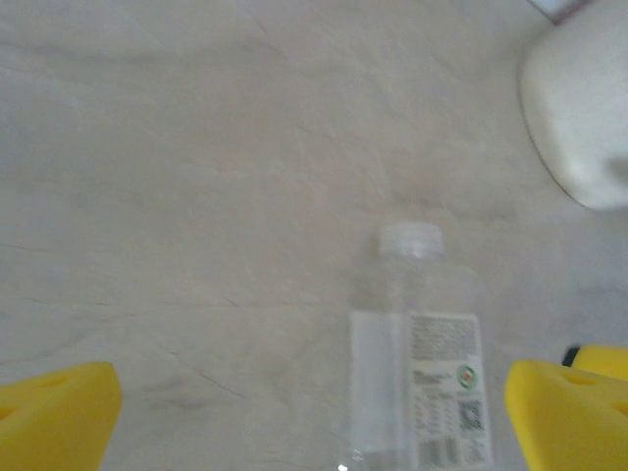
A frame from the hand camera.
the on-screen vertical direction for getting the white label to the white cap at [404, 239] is up
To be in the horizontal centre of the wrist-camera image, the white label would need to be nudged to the left.
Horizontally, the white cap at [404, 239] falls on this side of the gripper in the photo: right
